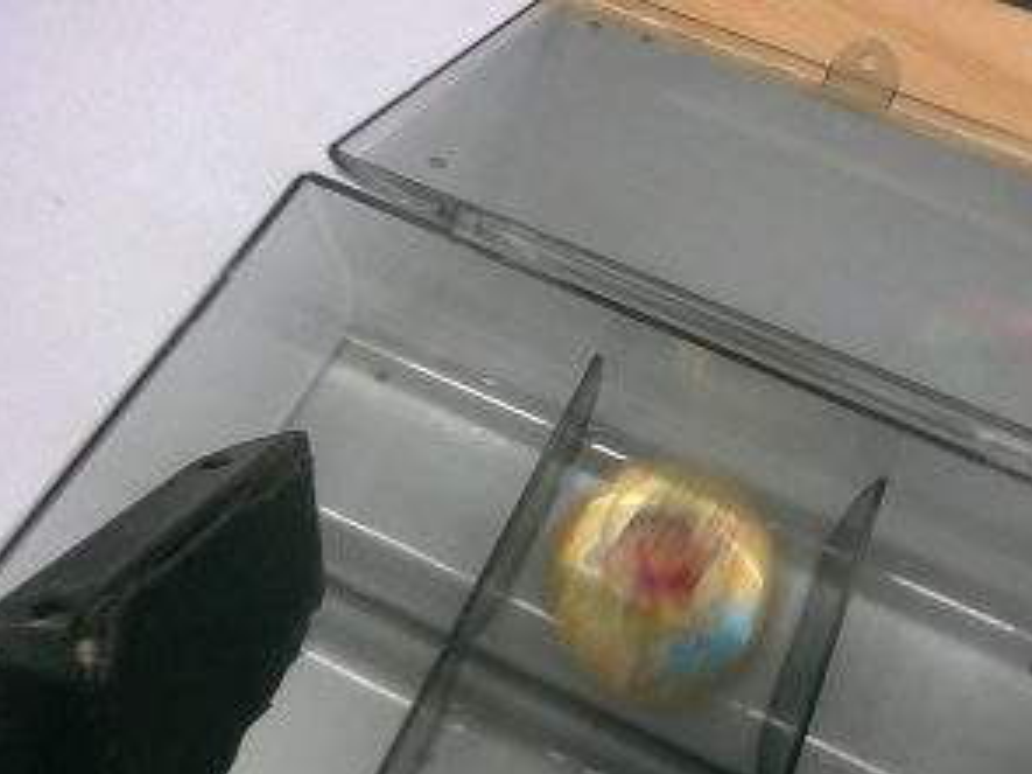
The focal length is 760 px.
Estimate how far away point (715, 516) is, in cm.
15.6
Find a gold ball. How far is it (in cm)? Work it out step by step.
Pixel: (659, 572)
Edge pixels: (661, 467), (661, 698)
Size in the image = 698 - 467 = 231 px
True size ≈ 4.5 cm
Depth = focal length × true size / size in the image = 760 × 4.5 / 231 = 14.8 cm
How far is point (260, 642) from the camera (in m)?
0.07
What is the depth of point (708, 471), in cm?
16.0
